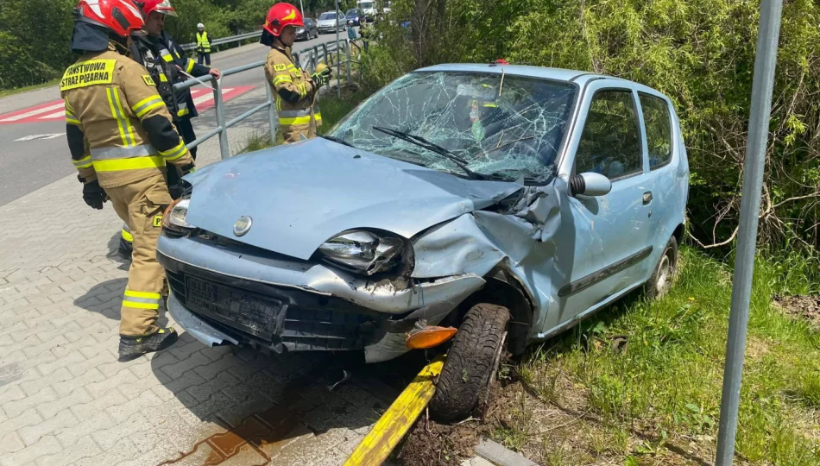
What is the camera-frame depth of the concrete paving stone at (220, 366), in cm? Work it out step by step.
Edge pixels: (198, 374), (234, 353)
Physical size parallel to the image plane ~ 24.6 cm
Apparent size = sqrt((234 - 198)**2 + (374 - 353)**2) = 42 px
Focal length ~ 620 px
Depth = focal length * physical size / apparent size = 620 * 24.6 / 42 = 363.1 cm
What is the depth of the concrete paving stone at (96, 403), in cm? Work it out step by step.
Edge pixels: (72, 399), (128, 399)
Physical size parallel to the image plane ~ 29.7 cm
Apparent size = 128 - 72 = 56 px
Depth = focal length * physical size / apparent size = 620 * 29.7 / 56 = 328.8 cm
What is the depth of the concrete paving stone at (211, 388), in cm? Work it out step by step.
Edge pixels: (192, 396), (234, 376)
Physical size parallel to the image plane ~ 25.8 cm
Apparent size = sqrt((234 - 192)**2 + (396 - 376)**2) = 47 px
Depth = focal length * physical size / apparent size = 620 * 25.8 / 47 = 340.3 cm
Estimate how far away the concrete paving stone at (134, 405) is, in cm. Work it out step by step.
Edge pixels: (106, 408), (161, 403)
Physical size parallel to the image plane ~ 29.1 cm
Apparent size = sqrt((161 - 106)**2 + (408 - 403)**2) = 55 px
Depth = focal length * physical size / apparent size = 620 * 29.1 / 55 = 328.0 cm
